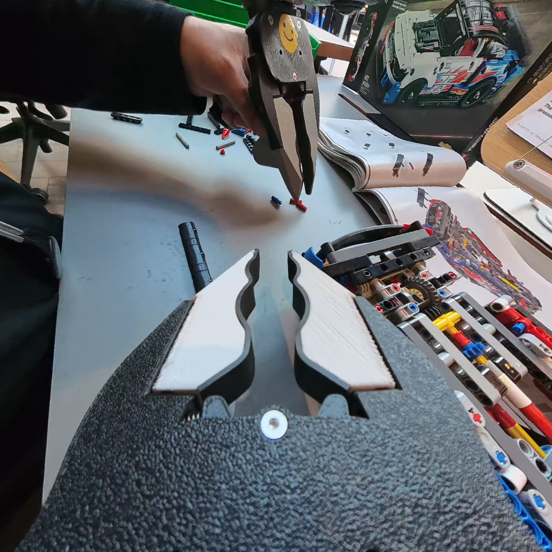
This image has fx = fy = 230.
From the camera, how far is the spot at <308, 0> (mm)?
About 173 millimeters from the camera.

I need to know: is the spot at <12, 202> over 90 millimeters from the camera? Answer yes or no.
yes

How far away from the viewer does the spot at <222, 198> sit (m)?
0.276 meters from the camera.

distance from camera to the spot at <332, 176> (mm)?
Estimated at 360 millimeters.

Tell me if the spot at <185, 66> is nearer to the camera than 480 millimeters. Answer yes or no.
yes

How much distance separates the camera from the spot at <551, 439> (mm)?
Maybe 114 millimeters.

